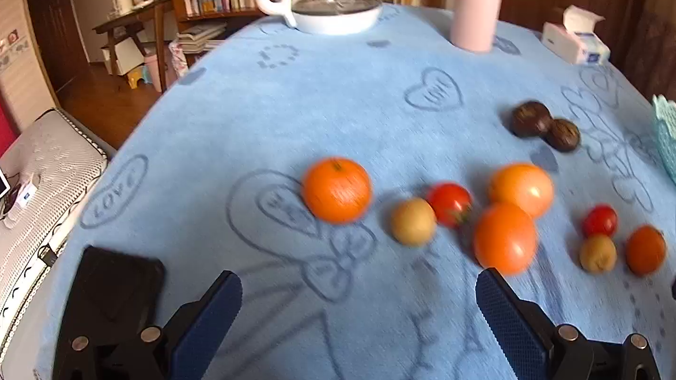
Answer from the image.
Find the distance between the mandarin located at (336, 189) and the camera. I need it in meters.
0.155 meters
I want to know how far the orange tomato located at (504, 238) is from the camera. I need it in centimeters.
13.4 centimeters
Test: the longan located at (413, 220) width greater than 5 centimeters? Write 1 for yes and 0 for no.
0
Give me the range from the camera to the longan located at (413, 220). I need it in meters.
0.151 meters
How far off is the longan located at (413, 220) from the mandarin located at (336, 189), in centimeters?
4.4 centimeters
